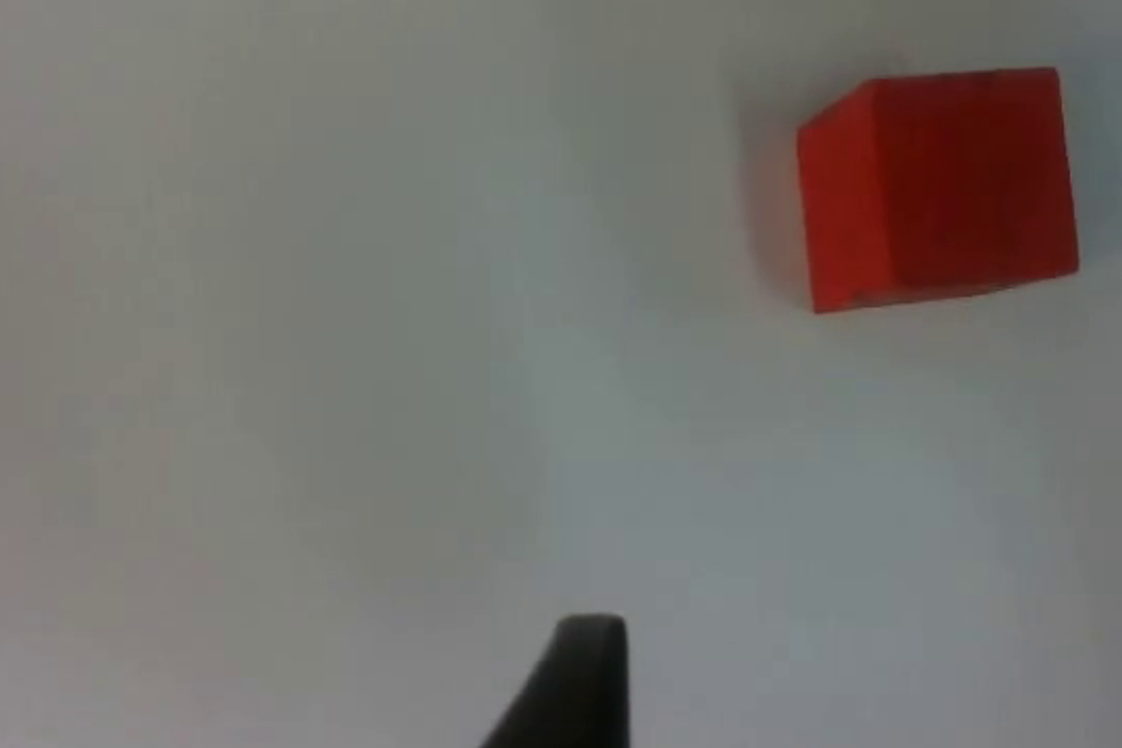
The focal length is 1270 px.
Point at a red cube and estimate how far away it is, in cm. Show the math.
Position in the image: (936, 183)
Opposite edges: (805, 201), (1067, 171)
Size in the image = sqrt((1067 - 805)^2 + (201 - 171)^2) = 264 px
Physical size: about 6.5 cm
Distance = focal length * physical size / size in the image = 1270 * 6.5 / 264 = 31.3 cm
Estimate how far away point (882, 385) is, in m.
0.340
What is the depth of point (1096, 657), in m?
0.350
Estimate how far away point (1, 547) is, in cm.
28.2
